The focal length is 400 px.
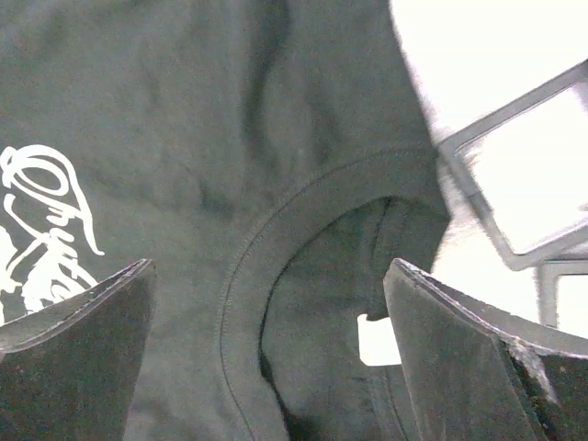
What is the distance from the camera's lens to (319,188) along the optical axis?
219mm

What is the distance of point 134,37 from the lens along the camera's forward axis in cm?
24.1

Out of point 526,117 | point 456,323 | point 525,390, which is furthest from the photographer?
point 526,117

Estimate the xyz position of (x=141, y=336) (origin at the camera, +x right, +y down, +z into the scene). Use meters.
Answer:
(-0.050, 0.038, 0.127)

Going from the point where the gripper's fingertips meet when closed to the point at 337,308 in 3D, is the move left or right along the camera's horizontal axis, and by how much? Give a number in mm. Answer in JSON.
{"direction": "right", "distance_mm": 32}

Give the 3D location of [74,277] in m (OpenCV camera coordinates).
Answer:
(-0.143, 0.037, 0.251)

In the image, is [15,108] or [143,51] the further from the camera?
[15,108]

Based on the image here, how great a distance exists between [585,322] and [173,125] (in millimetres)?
239

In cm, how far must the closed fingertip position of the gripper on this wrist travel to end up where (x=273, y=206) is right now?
7.9

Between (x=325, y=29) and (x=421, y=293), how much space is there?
0.163 m

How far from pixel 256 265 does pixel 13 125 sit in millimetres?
196

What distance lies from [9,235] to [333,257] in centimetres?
22.1

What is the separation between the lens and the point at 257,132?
0.225 metres

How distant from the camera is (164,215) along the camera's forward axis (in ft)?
0.777

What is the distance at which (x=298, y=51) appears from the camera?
0.221 m

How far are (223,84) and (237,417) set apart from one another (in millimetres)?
194

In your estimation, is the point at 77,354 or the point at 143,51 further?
the point at 143,51

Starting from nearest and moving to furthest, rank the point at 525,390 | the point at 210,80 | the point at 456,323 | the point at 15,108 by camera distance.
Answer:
the point at 525,390 < the point at 456,323 < the point at 210,80 < the point at 15,108

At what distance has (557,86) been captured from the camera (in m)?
0.193

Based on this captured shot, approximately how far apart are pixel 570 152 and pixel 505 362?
0.527ft

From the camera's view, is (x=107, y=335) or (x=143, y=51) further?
(x=143, y=51)

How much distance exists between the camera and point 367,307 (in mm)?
214

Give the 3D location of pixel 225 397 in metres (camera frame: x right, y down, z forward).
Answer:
(-0.041, 0.104, 0.231)

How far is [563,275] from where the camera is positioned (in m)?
0.194

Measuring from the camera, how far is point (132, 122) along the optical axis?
242 millimetres

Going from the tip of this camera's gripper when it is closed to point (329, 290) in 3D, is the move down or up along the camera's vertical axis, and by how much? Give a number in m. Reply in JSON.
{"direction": "down", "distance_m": 0.021}

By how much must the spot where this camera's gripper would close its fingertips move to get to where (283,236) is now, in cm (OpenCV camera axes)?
(0.3, -0.8, 7.3)
